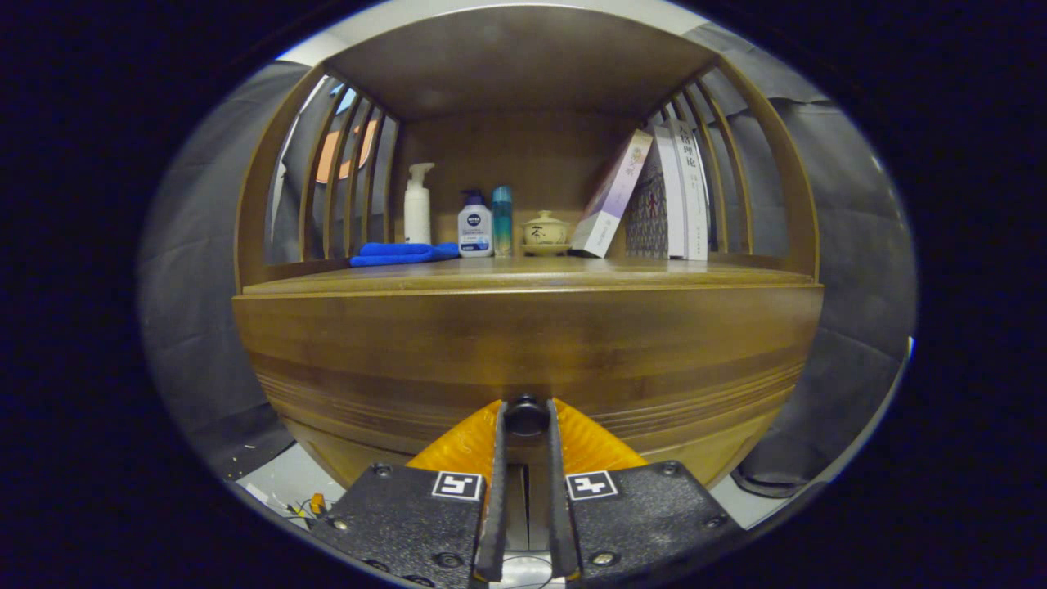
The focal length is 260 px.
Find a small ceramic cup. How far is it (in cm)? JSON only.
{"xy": [543, 230], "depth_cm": 39.5}
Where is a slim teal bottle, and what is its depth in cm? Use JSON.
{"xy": [503, 195], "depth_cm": 41.6}
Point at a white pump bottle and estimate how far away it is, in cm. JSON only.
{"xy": [415, 197], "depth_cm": 37.7}
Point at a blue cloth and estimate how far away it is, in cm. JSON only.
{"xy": [379, 254], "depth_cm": 33.0}
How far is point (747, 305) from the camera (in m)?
0.133
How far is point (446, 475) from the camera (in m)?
0.064
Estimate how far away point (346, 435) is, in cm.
14.9
